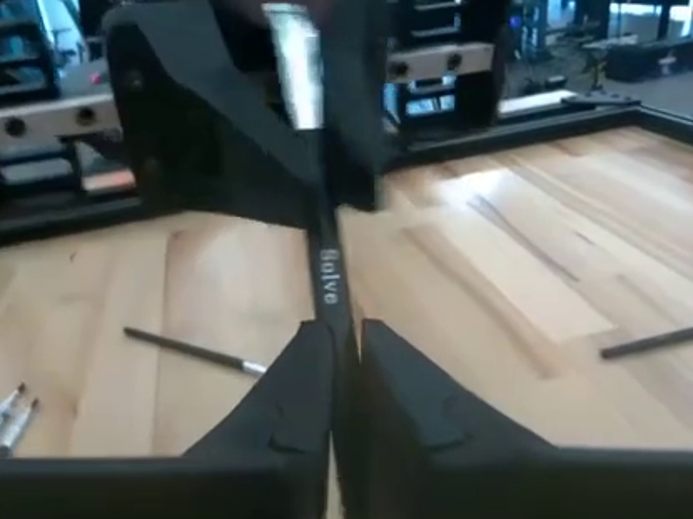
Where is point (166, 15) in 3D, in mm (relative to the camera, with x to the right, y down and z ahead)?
(-47, -64, 137)

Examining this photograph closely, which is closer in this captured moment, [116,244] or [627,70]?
[116,244]

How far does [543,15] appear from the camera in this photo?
4336 millimetres

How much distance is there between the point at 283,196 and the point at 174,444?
0.693 ft

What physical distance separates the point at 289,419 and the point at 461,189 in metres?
0.49

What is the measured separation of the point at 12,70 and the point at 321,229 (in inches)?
4.55

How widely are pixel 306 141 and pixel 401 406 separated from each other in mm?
68

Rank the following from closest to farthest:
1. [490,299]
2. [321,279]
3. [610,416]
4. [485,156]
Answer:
[321,279] → [610,416] → [490,299] → [485,156]

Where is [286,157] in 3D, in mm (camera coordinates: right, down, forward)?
(-13, -21, 110)

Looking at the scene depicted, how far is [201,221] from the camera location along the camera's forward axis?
20.59 inches

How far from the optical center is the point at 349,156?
0.12 meters

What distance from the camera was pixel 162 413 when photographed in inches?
11.71

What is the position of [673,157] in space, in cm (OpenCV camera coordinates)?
(30.9, -9.7, 54.7)

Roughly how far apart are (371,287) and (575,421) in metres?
0.16

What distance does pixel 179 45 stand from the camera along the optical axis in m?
0.14

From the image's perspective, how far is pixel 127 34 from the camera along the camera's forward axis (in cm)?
13.4

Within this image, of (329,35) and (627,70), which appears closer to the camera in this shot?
(329,35)

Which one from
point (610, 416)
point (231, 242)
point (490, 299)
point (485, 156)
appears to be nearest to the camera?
point (610, 416)

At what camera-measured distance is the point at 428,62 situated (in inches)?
7.46

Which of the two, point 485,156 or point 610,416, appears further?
point 485,156

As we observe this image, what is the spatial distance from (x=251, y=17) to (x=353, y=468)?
0.13 meters

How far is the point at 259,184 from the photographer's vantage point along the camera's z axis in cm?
12.0

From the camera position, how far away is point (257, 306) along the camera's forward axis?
0.38m
